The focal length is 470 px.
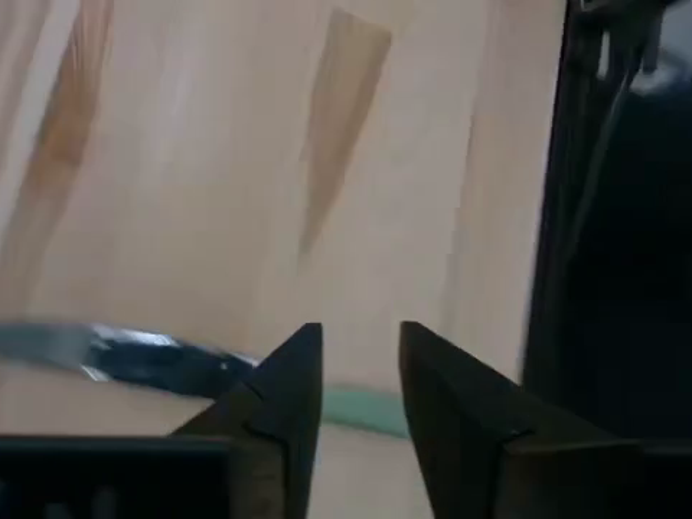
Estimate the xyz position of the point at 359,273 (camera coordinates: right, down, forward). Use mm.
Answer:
(6, 6, 202)

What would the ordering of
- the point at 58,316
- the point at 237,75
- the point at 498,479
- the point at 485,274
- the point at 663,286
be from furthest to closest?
the point at 663,286
the point at 485,274
the point at 237,75
the point at 58,316
the point at 498,479

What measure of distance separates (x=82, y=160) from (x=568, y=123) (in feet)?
0.778

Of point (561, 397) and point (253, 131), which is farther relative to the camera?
point (561, 397)

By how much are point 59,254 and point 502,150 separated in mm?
204

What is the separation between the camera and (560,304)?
0.809 feet

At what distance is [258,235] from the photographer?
18.6 centimetres

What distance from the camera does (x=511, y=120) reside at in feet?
0.799

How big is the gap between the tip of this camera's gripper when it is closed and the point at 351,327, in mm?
89

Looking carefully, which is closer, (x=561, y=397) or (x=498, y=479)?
(x=498, y=479)

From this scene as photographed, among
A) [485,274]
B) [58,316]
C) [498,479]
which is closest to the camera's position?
[498,479]

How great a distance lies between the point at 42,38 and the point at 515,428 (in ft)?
0.634

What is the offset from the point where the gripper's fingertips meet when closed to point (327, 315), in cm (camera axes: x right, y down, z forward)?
(-1.3, 0.3, 8.6)

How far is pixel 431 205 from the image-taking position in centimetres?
22.0

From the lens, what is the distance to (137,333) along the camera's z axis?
16.5 cm

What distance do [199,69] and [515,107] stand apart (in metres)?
0.159

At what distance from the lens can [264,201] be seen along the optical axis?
189mm

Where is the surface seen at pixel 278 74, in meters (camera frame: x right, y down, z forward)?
(-0.028, -0.078, 0.196)

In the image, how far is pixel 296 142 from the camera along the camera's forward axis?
0.644 feet

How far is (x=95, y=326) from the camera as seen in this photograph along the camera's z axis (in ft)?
0.526

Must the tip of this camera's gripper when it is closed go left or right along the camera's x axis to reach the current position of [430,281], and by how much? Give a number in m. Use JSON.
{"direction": "right", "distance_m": 0.033}

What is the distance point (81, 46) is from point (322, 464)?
0.606 ft

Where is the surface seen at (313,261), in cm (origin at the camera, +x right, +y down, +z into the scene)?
(-1.4, 0.1, 19.5)

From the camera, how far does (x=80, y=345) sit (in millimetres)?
158

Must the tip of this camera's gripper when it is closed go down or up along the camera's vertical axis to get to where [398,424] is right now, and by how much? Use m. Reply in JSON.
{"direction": "down", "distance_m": 0.051}

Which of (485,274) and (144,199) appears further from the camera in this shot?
(485,274)

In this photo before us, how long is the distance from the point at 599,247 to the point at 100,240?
0.809 ft
